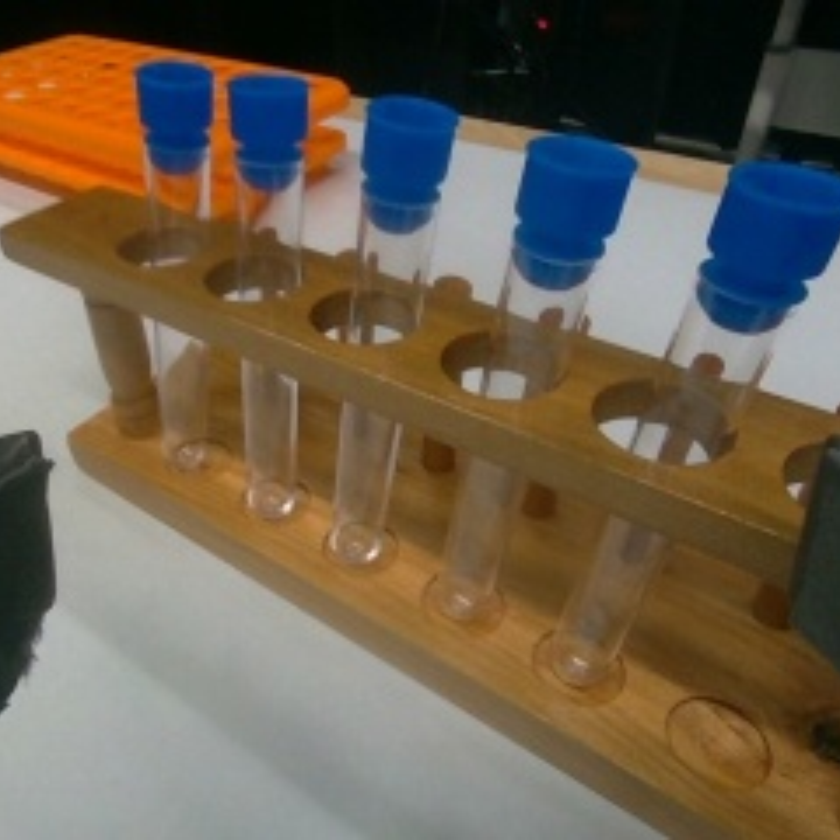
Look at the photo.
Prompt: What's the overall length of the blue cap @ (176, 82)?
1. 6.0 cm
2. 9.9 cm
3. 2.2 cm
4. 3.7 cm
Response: 3. 2.2 cm

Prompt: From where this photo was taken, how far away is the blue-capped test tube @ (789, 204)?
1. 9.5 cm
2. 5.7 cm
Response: 1. 9.5 cm

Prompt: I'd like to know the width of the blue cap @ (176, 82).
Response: 1.4 cm

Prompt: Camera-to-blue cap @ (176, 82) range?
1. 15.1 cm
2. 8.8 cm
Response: 1. 15.1 cm

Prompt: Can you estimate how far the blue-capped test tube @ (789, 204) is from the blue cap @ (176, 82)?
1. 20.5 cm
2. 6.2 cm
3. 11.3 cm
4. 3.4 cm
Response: 3. 11.3 cm

